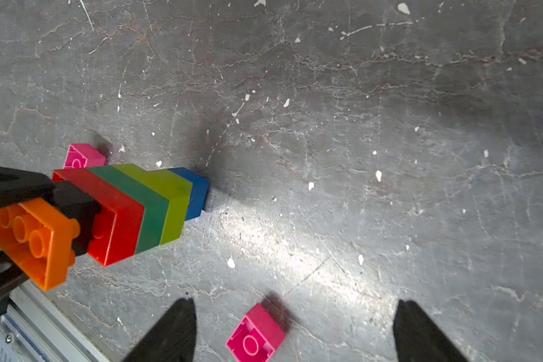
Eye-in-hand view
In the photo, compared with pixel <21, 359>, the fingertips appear higher.
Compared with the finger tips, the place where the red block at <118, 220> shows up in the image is higher.
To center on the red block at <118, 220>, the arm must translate left.
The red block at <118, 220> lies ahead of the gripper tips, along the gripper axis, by 7.7 cm.
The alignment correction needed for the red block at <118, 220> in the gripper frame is 10.5 cm to the left and 3.3 cm down.
